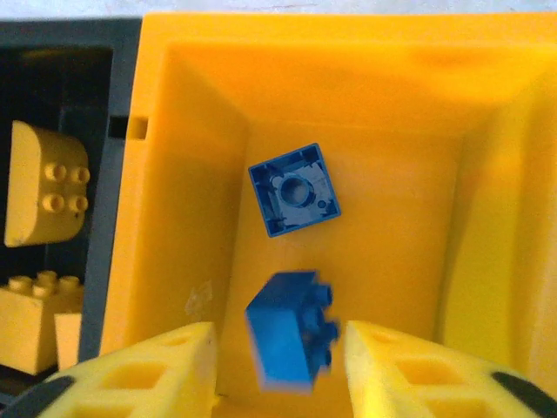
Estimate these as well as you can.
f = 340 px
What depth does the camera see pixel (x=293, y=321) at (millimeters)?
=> 115 mm.
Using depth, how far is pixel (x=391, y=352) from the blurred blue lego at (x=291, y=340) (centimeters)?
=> 5.1 cm.
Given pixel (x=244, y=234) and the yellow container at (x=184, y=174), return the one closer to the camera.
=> The yellow container at (x=184, y=174).
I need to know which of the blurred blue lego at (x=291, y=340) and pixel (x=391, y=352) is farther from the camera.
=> The blurred blue lego at (x=291, y=340).
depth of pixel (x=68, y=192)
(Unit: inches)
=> 7.3 in.
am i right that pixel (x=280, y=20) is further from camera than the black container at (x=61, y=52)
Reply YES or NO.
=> NO.
